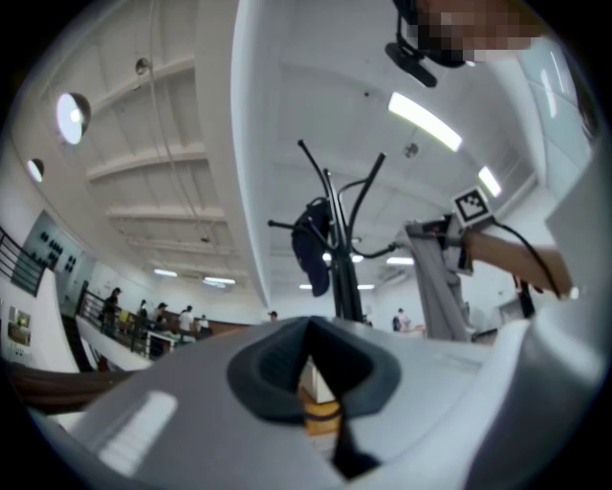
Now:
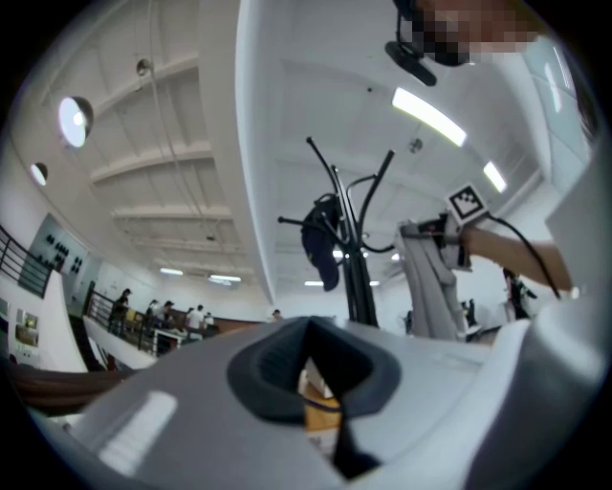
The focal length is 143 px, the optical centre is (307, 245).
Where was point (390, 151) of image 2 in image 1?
[381, 154]
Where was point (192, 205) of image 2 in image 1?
[187, 206]
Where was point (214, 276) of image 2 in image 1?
[209, 278]
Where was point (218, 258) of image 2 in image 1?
[212, 260]
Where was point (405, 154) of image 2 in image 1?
[401, 159]
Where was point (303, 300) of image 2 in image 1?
[299, 302]
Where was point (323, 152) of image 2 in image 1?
[316, 155]
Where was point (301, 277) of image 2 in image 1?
[296, 280]
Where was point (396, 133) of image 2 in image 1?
[391, 137]
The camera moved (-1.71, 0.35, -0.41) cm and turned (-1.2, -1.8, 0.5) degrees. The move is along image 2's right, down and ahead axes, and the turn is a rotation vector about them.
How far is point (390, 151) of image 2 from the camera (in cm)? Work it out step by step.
Match in image 1: (381, 154)
Lens distortion: too large to triangulate
Depth ≈ 26.0 cm
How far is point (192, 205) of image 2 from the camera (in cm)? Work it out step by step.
Match in image 1: (187, 206)
Lens distortion: too large to triangulate
Depth ≈ 292.1 cm
